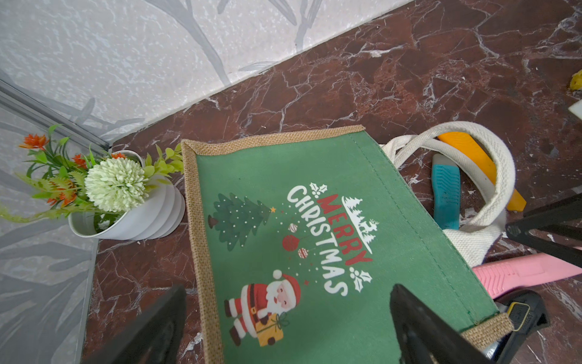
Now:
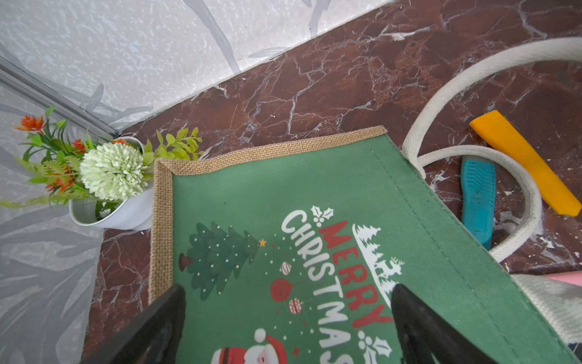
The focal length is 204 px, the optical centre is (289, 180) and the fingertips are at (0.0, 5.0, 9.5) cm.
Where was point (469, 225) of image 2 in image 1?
[440, 221]
